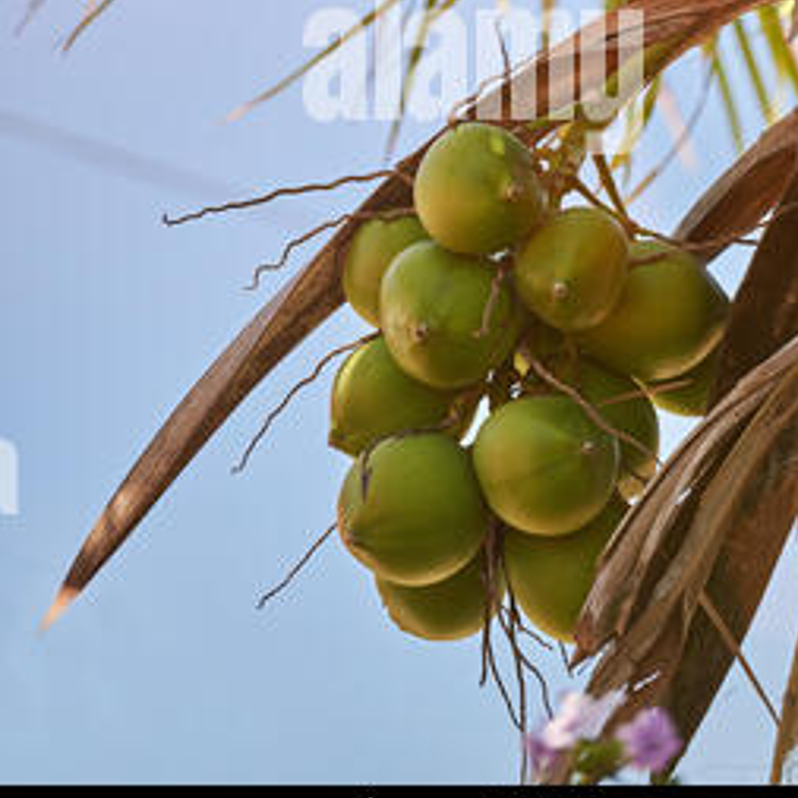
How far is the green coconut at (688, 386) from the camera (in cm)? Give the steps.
Endpoints: (653, 398), (719, 351)
Actual size: about 11.8 cm
Apparent size = sqrt((719 - 653)^2 + (398 - 351)^2) = 81 px
Focal length: about 2980 px
Distance = focal length * actual size / apparent size = 2980 * 11.8 / 81 = 434.1 cm
